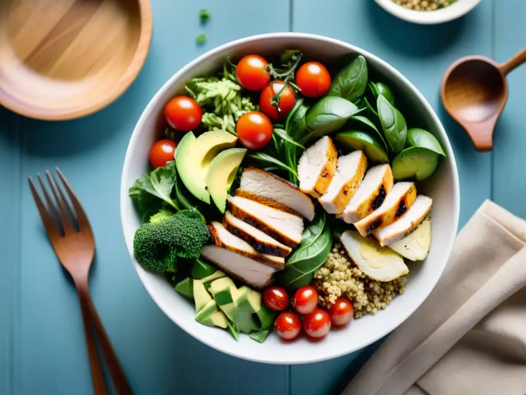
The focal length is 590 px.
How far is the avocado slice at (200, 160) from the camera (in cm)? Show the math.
Opposite edges: (222, 130), (194, 196)
Physical span ~ 5.5 cm
Span in pixels = sqrt((222 - 194)**2 + (196 - 130)**2) = 72 px
Distance = focal length * physical span / span in pixels = 590 * 5.5 / 72 = 45.1 cm
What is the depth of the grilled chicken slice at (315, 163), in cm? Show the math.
Opposite edges: (330, 137), (302, 192)
Physical span ~ 4.7 cm
Span in pixels = sqrt((330 - 302)**2 + (192 - 137)**2) = 62 px
Distance = focal length * physical span / span in pixels = 590 * 4.7 / 62 = 44.7 cm
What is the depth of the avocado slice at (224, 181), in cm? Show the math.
Opposite edges: (243, 148), (220, 211)
Physical span ~ 5.2 cm
Span in pixels = sqrt((243 - 220)**2 + (211 - 148)**2) = 67 px
Distance = focal length * physical span / span in pixels = 590 * 5.2 / 67 = 45.8 cm
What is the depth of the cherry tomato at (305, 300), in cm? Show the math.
Opposite edges: (305, 285), (305, 314)
Physical span ~ 2.3 cm
Span in pixels = 314 - 285 = 29 px
Distance = focal length * physical span / span in pixels = 590 * 2.3 / 29 = 46.8 cm
